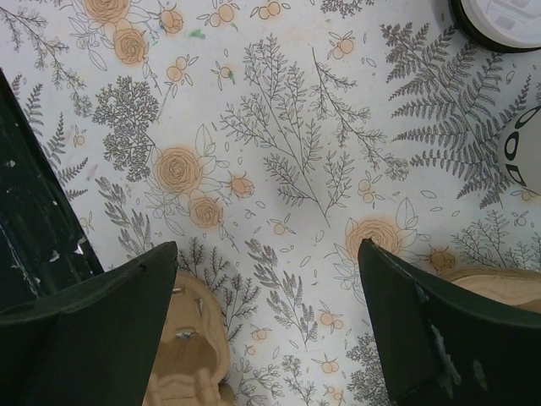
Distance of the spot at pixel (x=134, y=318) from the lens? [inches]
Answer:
I'd estimate 4.1 in.
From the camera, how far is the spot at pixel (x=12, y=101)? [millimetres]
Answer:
290 mm, roughly.
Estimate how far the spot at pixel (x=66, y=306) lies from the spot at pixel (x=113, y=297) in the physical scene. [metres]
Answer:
That's roughly 0.015 m.
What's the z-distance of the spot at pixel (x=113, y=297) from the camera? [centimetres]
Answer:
The spot at pixel (x=113, y=297) sits about 9.0 cm away.
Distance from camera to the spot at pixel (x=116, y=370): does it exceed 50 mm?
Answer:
Yes.
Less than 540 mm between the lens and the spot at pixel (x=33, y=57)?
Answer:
Yes.
